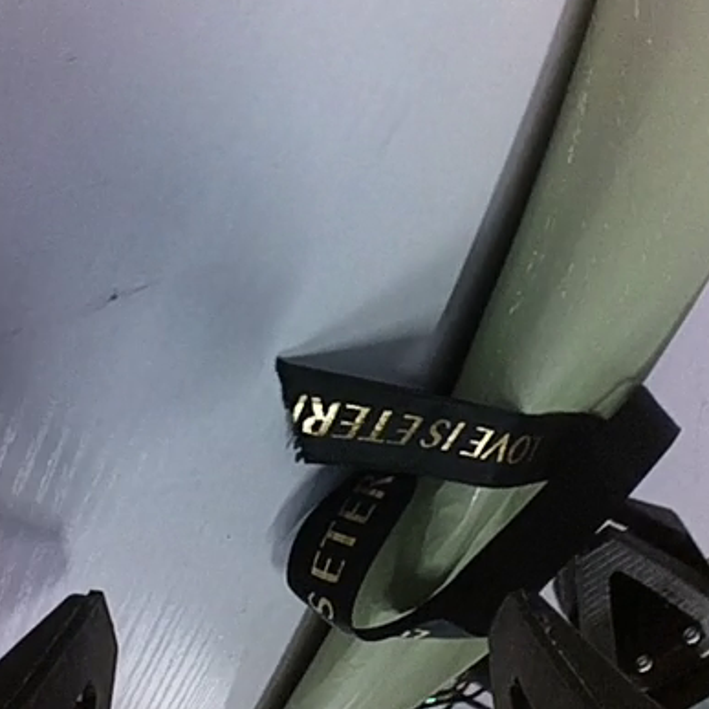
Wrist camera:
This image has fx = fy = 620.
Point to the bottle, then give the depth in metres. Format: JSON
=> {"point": null, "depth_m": null}
Does the ribbon seen at <446, 431> appear on the left or right relative to the tool tip? Format: JSON
=> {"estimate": "right"}
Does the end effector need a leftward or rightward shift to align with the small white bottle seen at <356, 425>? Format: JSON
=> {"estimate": null}
